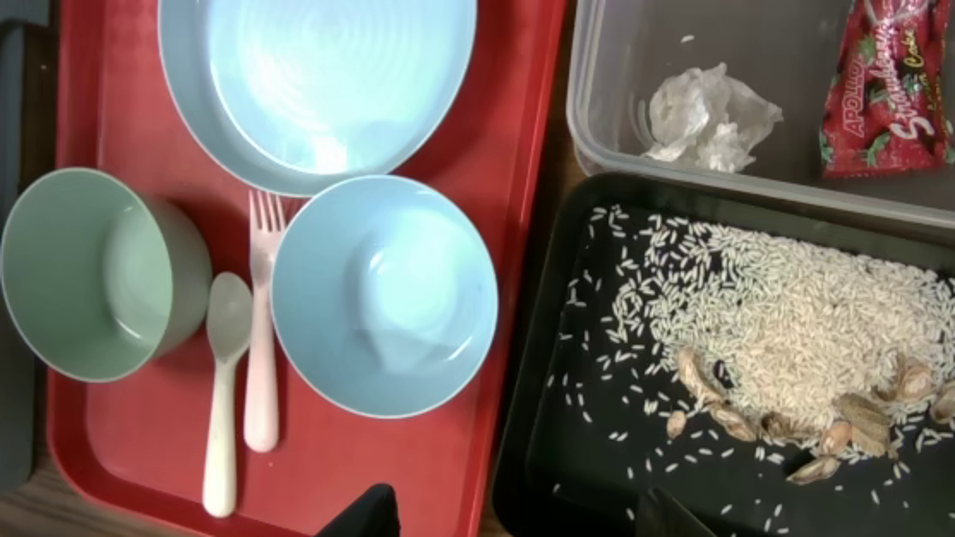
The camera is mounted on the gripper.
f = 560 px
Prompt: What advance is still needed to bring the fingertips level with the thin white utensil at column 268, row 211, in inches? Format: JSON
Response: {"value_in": 9.6}

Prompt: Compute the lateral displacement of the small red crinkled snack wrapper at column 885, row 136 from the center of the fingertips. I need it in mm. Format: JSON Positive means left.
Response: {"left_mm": -165}

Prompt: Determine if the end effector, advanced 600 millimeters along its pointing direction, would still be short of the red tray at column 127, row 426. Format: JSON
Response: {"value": false}

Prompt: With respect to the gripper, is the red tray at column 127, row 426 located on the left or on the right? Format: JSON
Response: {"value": "left"}

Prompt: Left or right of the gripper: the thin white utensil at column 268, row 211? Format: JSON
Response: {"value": "left"}

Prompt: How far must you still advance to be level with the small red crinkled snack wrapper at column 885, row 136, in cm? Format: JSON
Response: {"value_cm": 18.7}

